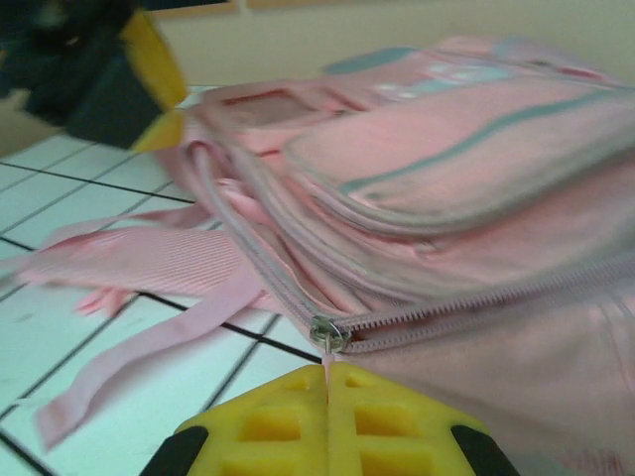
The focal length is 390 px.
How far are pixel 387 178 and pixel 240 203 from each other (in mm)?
79

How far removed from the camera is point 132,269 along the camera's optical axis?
10.66 inches

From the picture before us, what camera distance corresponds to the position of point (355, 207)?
184 mm

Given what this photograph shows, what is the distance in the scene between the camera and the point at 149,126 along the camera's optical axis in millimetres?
223

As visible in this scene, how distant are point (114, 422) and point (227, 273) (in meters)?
0.10

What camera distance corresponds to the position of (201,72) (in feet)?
2.23

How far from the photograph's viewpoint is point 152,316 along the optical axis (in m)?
0.24

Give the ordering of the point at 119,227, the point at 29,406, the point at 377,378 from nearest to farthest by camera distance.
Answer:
the point at 377,378, the point at 29,406, the point at 119,227

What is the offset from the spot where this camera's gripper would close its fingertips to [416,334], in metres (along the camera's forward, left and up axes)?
(0.050, -0.034, 0.001)

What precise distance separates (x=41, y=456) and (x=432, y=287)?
0.19 m

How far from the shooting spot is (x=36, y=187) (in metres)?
0.42

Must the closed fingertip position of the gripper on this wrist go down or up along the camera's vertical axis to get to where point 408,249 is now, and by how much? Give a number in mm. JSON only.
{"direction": "up", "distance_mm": 31}

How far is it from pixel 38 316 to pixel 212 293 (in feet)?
0.41

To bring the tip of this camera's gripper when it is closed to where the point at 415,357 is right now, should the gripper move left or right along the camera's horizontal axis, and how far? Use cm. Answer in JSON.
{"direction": "right", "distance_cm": 3.4}

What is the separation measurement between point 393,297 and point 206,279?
0.442 ft

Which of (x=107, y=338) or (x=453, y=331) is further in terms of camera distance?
(x=107, y=338)

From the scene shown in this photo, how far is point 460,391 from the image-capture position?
0.14 metres

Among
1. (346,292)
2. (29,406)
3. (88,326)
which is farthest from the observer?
(88,326)

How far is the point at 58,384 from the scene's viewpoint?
0.21 meters

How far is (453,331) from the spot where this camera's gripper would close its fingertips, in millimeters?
70

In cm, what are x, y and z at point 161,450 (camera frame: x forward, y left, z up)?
(5.9, 2.4, -3.2)

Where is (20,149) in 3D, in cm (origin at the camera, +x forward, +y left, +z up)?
(57.2, 43.8, 13.7)

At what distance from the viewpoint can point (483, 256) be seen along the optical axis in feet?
0.55

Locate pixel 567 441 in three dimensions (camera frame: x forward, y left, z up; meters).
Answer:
(0.136, -0.087, -0.070)

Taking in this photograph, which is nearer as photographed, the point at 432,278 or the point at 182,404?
the point at 432,278

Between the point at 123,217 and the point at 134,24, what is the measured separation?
0.523 ft

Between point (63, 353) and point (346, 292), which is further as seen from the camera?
point (63, 353)
